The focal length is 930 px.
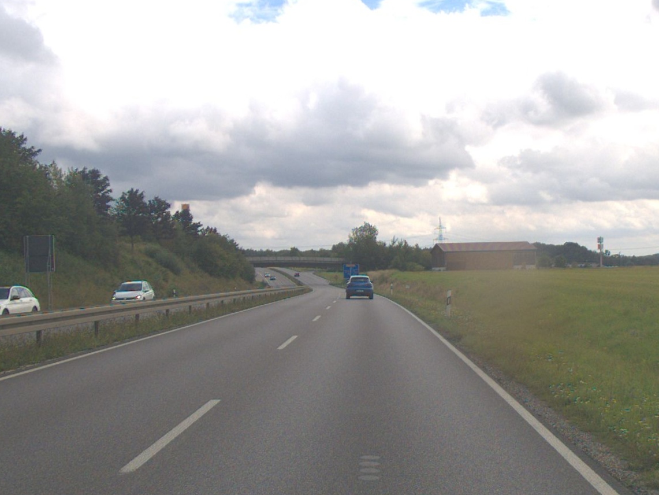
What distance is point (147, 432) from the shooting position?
363 inches

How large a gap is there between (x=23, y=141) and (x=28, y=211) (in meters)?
5.24

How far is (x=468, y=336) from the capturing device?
21487 mm

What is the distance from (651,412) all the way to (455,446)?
3.11 m

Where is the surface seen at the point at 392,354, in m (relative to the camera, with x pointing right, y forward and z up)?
(1.19, 17.54, -1.93)

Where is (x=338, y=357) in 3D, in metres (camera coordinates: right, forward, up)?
(0.17, 17.12, -1.92)

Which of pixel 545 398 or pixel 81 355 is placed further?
pixel 81 355

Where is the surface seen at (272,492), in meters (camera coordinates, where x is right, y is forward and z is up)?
(-0.40, 6.61, -1.65)

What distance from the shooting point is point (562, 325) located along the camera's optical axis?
26.6 metres

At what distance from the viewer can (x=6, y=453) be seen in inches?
325

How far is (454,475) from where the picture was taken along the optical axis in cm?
710

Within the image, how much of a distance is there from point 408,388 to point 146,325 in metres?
14.7

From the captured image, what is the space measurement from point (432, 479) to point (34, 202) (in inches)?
2496

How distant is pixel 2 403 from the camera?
11.3 meters

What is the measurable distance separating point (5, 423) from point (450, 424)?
15.3ft

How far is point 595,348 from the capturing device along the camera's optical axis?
19765mm

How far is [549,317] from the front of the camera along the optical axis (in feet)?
97.0

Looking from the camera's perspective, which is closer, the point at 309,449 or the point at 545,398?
the point at 309,449

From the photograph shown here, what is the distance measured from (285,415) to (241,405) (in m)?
0.96

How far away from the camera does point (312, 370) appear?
1479cm

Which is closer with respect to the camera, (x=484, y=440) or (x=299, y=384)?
(x=484, y=440)

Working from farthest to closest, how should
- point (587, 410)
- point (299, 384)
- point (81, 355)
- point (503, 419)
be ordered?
point (81, 355), point (299, 384), point (587, 410), point (503, 419)

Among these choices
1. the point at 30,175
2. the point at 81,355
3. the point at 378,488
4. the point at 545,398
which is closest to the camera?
the point at 378,488
